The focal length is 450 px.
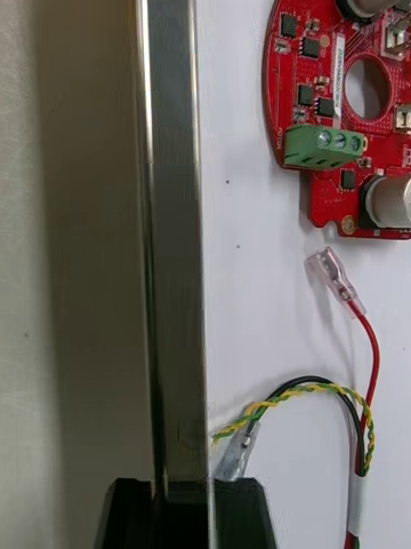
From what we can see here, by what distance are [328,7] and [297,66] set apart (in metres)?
0.024

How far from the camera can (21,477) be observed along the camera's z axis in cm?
11.7

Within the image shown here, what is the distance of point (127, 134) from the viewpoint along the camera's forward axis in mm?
123

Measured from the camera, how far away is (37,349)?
11.6 centimetres

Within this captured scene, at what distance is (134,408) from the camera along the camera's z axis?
0.132 meters

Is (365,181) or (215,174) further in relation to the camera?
(365,181)

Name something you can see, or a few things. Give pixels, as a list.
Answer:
- metal tray [169,192]

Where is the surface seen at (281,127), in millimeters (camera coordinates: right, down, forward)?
(25, -48, 148)

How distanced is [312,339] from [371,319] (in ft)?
0.104

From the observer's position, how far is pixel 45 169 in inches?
4.45

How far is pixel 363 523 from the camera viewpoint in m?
0.192

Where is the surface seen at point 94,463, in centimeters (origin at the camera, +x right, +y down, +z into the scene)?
(-3.2, 5.4, 12.8)

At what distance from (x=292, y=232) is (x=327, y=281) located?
0.025m

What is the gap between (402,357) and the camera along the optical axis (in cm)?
19.4

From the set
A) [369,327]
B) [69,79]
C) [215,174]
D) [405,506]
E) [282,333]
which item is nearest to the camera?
[69,79]

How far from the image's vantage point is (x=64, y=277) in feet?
0.388

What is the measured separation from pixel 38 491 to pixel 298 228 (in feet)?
0.375

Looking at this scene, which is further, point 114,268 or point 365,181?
point 365,181
